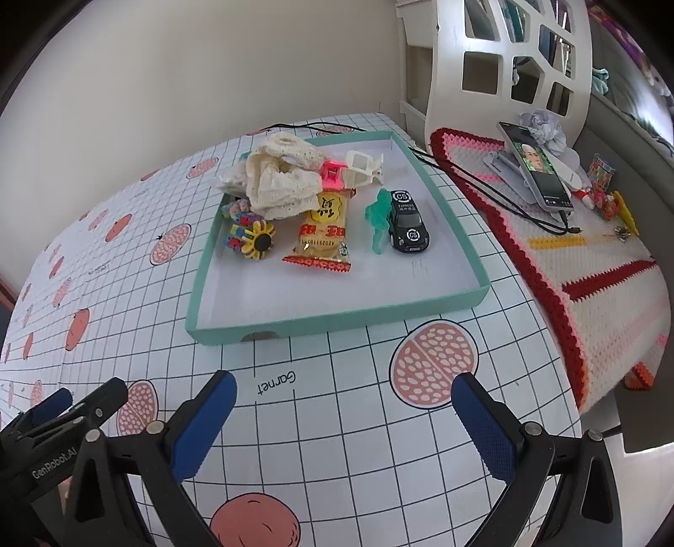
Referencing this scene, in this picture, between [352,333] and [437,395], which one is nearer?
[437,395]

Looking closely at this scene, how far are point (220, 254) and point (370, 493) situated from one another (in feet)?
0.82

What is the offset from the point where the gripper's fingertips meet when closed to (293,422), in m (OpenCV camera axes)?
(-0.033, 0.048, 0.028)

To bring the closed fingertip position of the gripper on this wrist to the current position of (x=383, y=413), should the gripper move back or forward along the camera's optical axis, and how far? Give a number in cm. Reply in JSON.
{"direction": "forward", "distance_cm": 2.7}

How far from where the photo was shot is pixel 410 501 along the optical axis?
4.75 inches

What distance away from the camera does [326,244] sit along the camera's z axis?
208 mm

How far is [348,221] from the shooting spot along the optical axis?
0.25 meters

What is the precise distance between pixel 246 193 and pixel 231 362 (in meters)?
0.15

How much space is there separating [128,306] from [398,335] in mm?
293

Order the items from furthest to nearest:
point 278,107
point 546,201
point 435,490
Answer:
point 278,107 → point 546,201 → point 435,490

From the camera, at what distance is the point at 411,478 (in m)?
0.13

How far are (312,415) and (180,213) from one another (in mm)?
330

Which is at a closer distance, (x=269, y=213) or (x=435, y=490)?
(x=435, y=490)

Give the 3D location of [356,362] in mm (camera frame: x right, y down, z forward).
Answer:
(11, 47, 178)

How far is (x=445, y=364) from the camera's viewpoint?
170 mm

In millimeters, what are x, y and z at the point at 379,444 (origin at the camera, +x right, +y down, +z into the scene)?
(25, 95, 145)

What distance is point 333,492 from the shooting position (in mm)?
129

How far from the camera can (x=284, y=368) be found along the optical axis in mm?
179

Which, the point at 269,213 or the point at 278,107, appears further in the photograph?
the point at 278,107

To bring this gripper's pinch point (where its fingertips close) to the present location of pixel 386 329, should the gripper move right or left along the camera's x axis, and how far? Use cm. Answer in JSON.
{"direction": "right", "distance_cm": 3.3}

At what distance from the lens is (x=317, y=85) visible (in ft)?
1.48

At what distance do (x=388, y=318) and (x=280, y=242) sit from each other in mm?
131

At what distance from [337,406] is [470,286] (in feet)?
0.47

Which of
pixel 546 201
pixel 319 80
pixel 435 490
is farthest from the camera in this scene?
pixel 319 80

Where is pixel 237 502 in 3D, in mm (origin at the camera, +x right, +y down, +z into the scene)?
(-71, 142, 125)

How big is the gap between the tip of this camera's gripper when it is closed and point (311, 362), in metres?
0.06

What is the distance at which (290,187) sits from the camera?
0.647 feet
